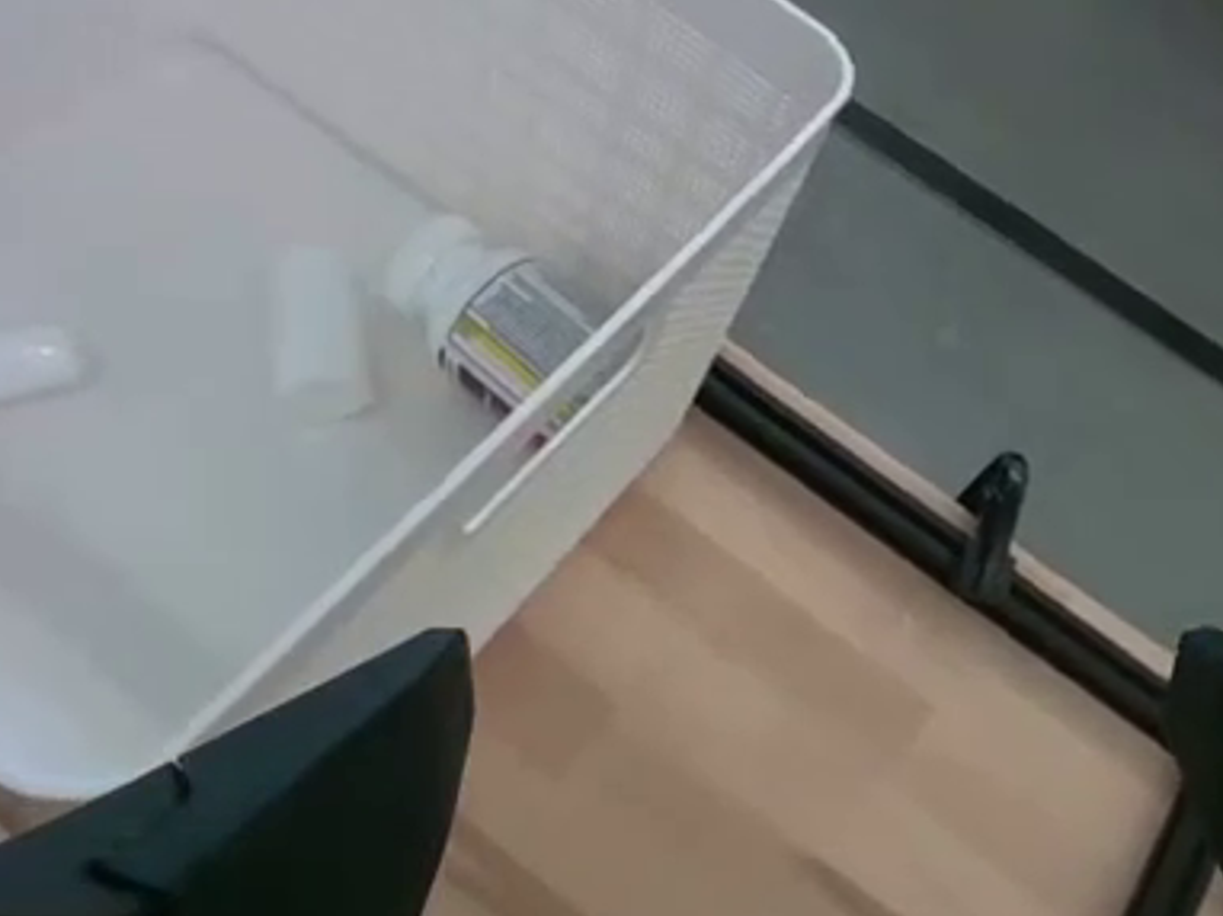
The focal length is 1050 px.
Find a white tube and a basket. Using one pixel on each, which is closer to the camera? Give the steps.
White tube: pixel (321, 350), depth ~ 45.3 cm
Basket: pixel (59, 123), depth ~ 50.0 cm
Depths: 45.3 < 50.0
Closer: white tube
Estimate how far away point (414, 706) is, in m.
0.090
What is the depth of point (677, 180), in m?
0.408
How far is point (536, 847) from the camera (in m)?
0.412
